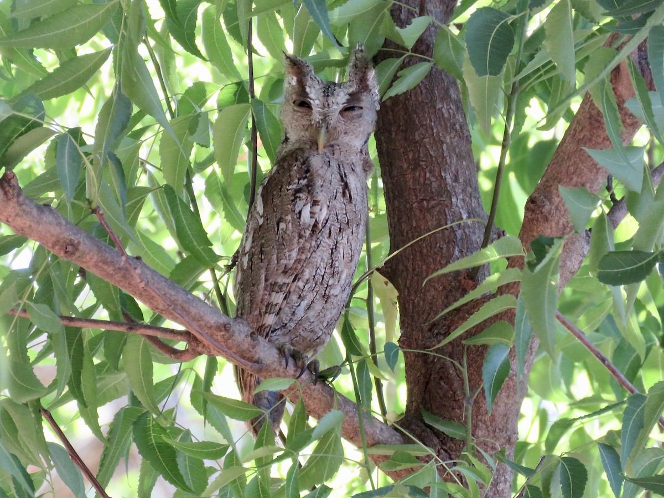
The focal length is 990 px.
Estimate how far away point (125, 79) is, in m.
0.572
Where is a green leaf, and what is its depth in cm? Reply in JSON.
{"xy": [542, 295], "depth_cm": 53.9}
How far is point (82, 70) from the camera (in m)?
0.604
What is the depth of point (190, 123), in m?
0.702
